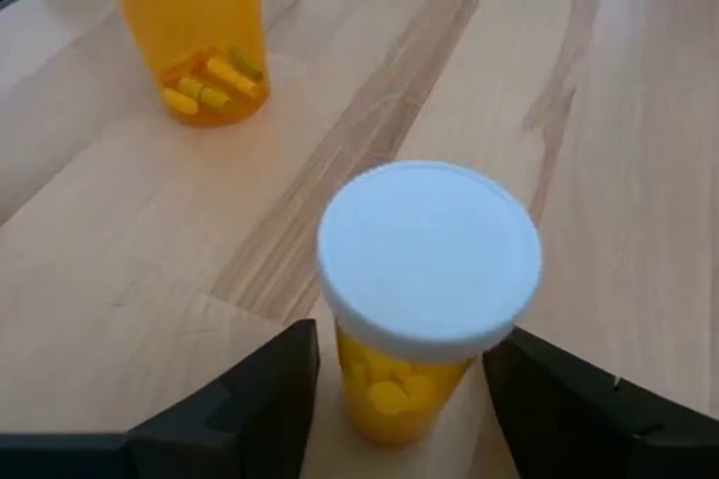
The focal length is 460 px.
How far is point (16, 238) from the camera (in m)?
0.129
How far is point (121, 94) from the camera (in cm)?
16.2
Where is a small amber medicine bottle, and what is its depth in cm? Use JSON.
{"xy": [199, 36], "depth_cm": 13.2}
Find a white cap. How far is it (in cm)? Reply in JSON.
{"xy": [430, 255], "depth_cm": 5.4}
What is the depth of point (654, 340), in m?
0.115
